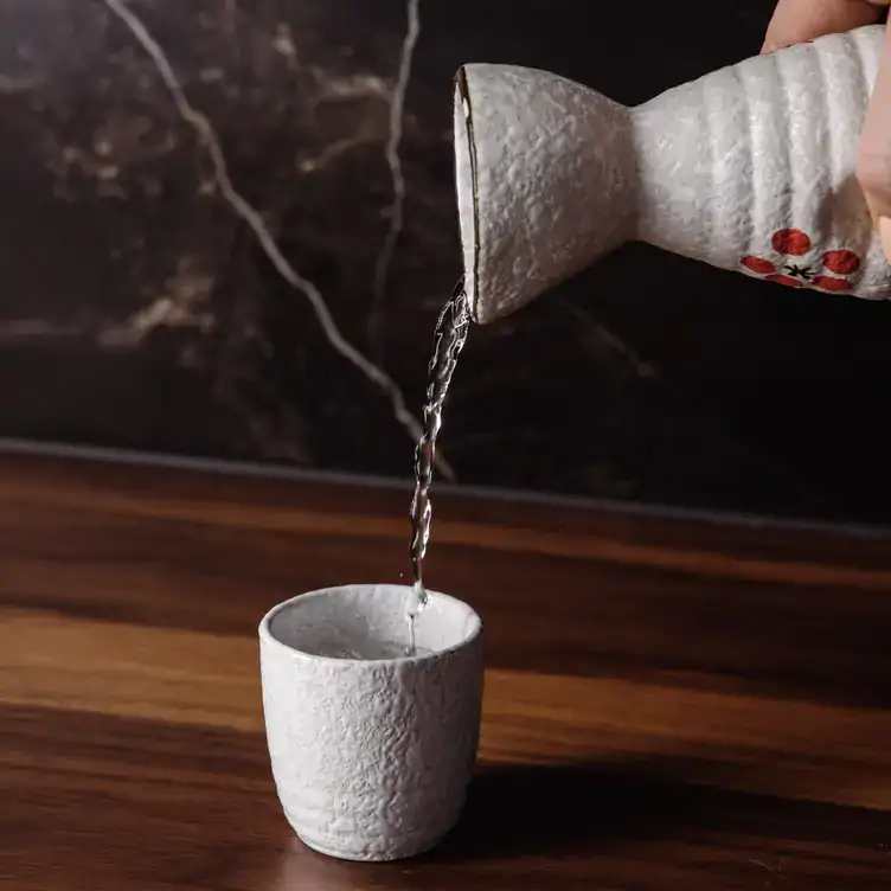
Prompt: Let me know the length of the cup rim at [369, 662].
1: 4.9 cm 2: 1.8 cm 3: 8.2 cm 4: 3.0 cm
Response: 1

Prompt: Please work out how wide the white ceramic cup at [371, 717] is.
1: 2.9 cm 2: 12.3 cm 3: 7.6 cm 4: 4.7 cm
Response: 4

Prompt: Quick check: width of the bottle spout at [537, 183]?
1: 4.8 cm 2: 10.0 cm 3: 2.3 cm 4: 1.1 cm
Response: 1

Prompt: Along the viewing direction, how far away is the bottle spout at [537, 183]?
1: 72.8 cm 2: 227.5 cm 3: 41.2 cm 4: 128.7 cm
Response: 3

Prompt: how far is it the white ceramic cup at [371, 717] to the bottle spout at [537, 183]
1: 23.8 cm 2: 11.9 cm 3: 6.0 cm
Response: 2

